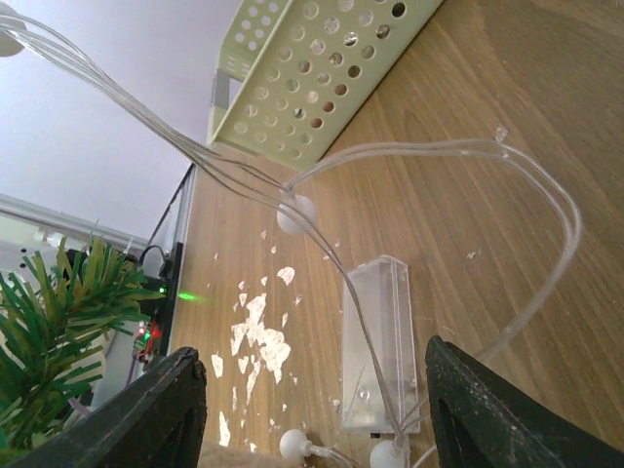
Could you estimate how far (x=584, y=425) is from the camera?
109 millimetres

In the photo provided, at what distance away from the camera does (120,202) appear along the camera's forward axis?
831 mm

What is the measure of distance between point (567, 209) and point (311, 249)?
0.549 feet

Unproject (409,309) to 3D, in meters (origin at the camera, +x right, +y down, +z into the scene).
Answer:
(0.044, 0.034, 0.178)

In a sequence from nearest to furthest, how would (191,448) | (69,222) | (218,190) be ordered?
(191,448), (218,190), (69,222)

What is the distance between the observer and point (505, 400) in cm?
6.2

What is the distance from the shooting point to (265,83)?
0.25 meters

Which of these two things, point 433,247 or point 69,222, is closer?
point 433,247

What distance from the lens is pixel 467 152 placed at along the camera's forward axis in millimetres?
181

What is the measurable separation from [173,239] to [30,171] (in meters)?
0.34

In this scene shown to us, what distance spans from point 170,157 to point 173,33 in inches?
9.53

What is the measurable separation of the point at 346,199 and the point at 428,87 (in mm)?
84

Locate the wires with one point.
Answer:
(196,146)

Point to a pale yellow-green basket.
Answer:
[323, 68]

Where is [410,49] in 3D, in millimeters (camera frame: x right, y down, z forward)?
(65, -124, 251)

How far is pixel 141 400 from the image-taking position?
0.07 metres

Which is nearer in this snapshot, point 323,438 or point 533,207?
point 533,207

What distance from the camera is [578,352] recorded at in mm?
117

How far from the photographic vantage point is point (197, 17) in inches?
22.64
